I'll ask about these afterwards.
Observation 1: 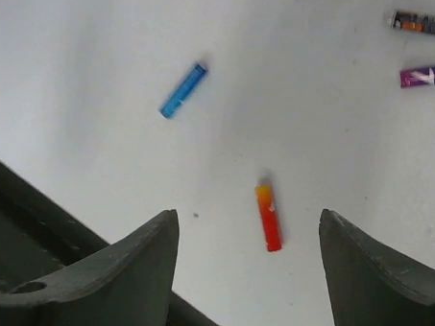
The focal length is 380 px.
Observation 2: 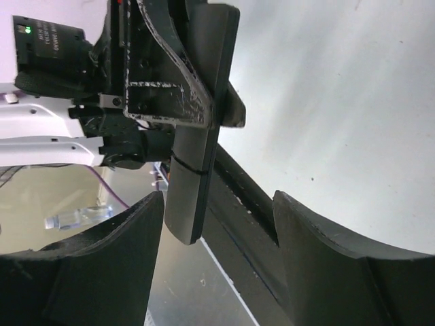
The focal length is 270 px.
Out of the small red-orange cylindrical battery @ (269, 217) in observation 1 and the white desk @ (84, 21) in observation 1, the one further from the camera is the white desk.
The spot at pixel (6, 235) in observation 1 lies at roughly thirty-five centimetres from the camera.
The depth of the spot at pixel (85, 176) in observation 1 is thirty-one centimetres.
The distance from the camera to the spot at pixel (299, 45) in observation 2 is thirty-one centimetres.
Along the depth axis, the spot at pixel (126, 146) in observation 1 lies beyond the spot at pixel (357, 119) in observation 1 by seven centimetres.
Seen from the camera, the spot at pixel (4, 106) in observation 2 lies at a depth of twenty-eight centimetres.
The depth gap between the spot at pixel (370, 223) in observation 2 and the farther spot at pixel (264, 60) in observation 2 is nine centimetres.
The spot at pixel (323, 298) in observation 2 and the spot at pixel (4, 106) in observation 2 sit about thirty-five centimetres from each other.
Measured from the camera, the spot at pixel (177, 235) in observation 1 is sixteen centimetres away.
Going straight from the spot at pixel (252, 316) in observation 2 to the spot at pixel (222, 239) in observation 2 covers twelve centimetres.
